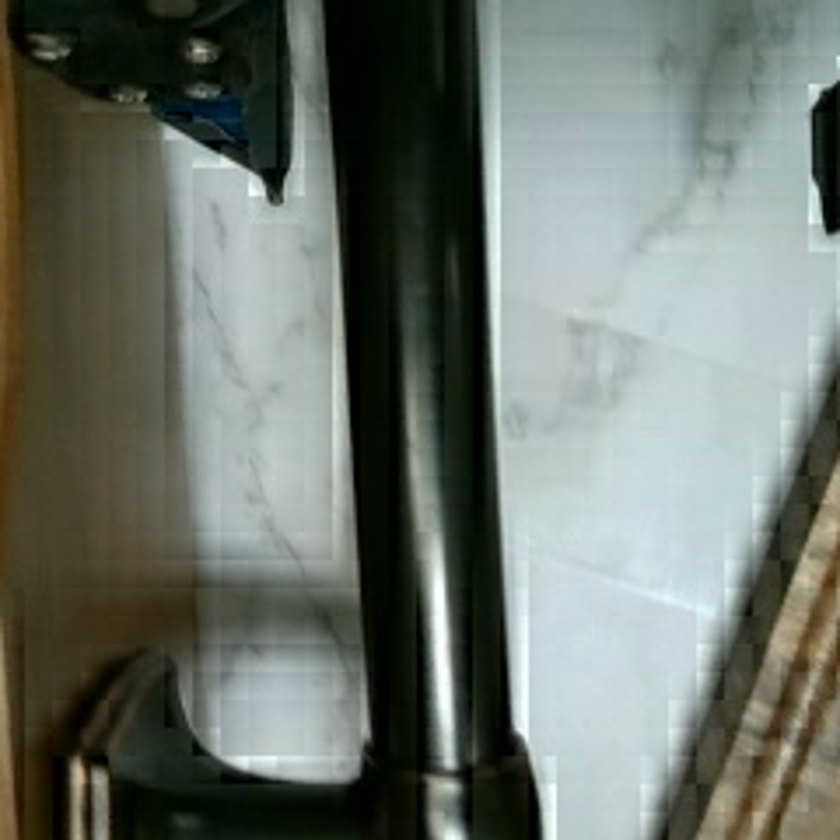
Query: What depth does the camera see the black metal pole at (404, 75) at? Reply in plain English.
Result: Roughly 14.5 cm.
